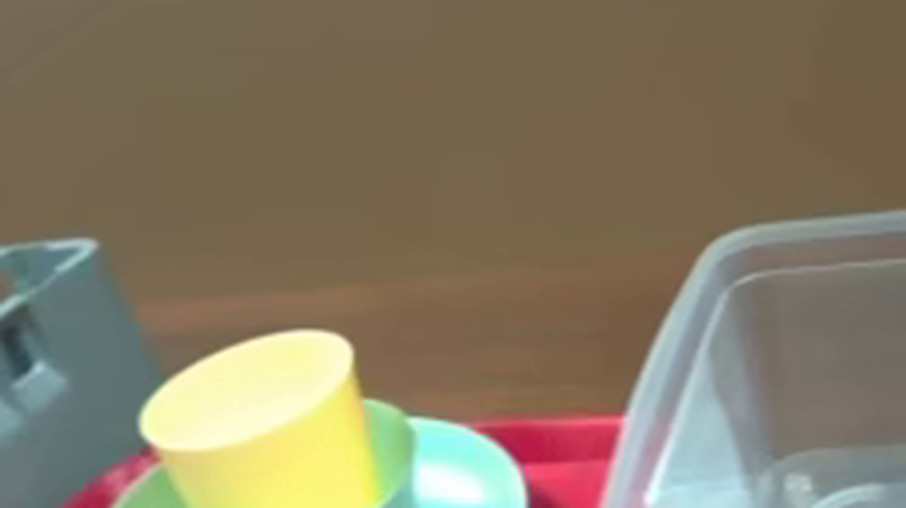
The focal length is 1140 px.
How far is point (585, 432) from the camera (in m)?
0.473
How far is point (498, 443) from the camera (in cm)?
49.0
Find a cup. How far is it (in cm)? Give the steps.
Pixel: (250, 422)
Opposite edges: (180, 494), (361, 403)
Size in the image = sqrt((361 - 180)^2 + (494 - 403)^2) = 203 px
Physical size: about 6.7 cm
Depth = focal length * physical size / size in the image = 1140 * 6.7 / 203 = 37.6 cm
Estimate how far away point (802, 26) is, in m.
0.585
